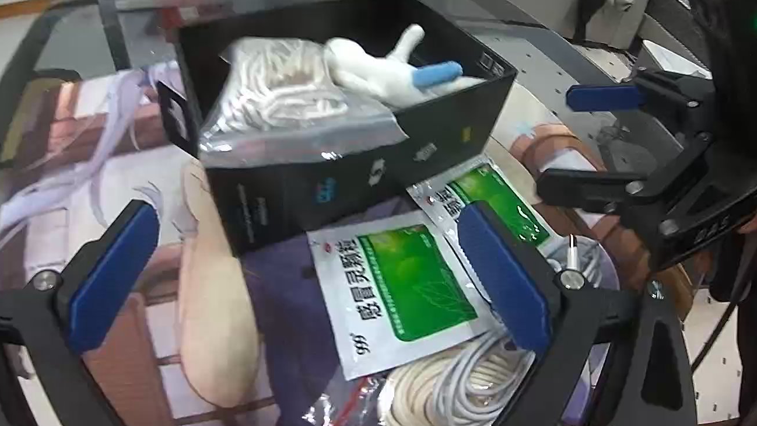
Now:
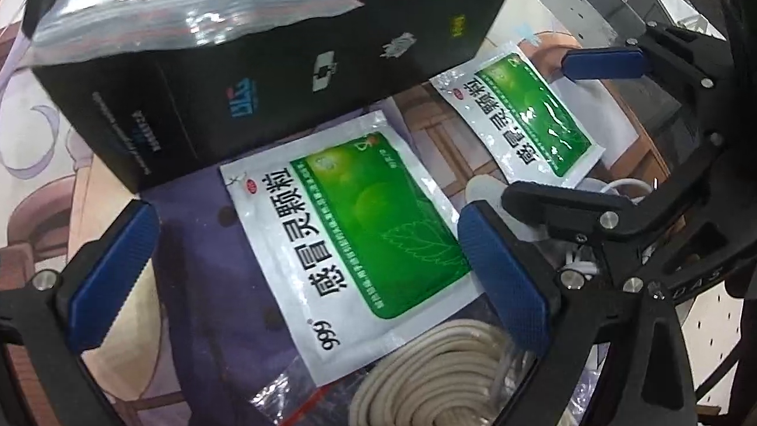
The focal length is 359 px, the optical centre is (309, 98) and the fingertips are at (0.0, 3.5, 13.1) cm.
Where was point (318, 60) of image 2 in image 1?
[374, 164]
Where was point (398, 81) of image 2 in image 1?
[424, 176]
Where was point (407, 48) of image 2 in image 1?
[431, 154]
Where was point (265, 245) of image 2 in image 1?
[331, 288]
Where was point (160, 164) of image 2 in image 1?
[262, 235]
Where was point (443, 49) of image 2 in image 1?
[456, 150]
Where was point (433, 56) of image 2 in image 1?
[449, 155]
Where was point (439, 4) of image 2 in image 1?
[452, 122]
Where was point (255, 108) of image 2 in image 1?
[332, 197]
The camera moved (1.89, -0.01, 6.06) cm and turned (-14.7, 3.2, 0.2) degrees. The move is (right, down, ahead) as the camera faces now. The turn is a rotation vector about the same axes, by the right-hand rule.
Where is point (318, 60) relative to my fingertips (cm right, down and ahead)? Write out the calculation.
Same point in image 1: (374, 164)
Lens distortion: too large to triangulate
Depth by eye ≈ 11.2 cm
Right of the camera = (x − centre x) × depth ÷ focal length = (318 − 309) × 11.2 ÷ 359 = 0.3 cm
Down from the camera = (y − centre y) × depth ÷ focal length = (60 − 98) × 11.2 ÷ 359 = -1.2 cm
Offset = (right, down, depth) − fingertips = (0.3, -1.2, 11.2) − (0.0, 3.5, 13.1) = (0.3, -4.7, -1.9) cm
If I closed now, would that point be between the fingertips? no
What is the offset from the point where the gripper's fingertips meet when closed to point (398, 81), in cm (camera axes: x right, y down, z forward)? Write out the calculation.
Same point in image 1: (424, 176)
Lens distortion: small
Corrected for the turn = (424, 176) rotated by (14.7, -3.2, -0.2) degrees = (400, 82)
Parallax in x = 400 − 398 = 2 px, too small to triangulate
Depth by eye ≈ 15.2 cm
Right of the camera = (x − centre x) × depth ÷ focal length = (398 − 309) × 15.2 ÷ 359 = 3.8 cm
Down from the camera = (y − centre y) × depth ÷ focal length = (81 − 98) × 15.2 ÷ 359 = -0.7 cm
Offset = (right, down, depth) − fingertips = (3.8, -0.7, 15.2) − (0.0, 3.5, 13.1) = (3.8, -4.2, 2.1) cm
If I closed now, would that point be between the fingertips? no
